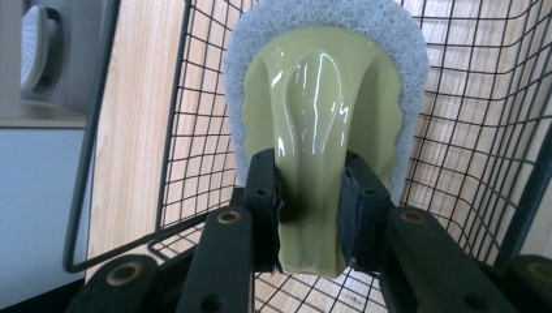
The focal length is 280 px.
**camera distance: the point at column 349, row 290 less than the basket at column 456, row 98? True or false?**
false

**Which is nearer to us in this shot, the point at column 72, row 44 or the point at column 9, row 183?**
the point at column 9, row 183

**ok so the point at column 438, row 257 and the point at column 9, row 148, which one is further away from the camera in this shot**
the point at column 9, row 148

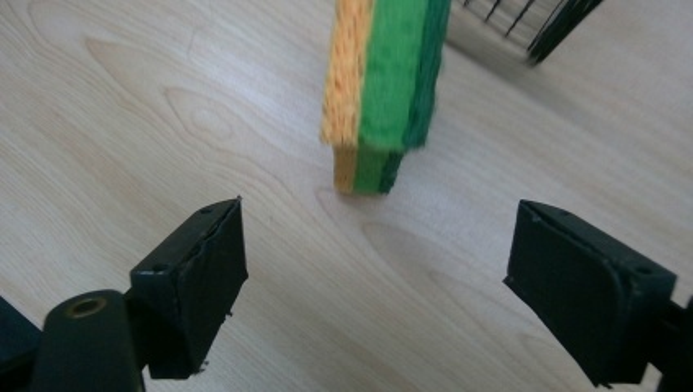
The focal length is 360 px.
**camera distance: the point at column 514, row 209 less than the yellow-and-green sponge at column 384, row 90? True or false?**
false

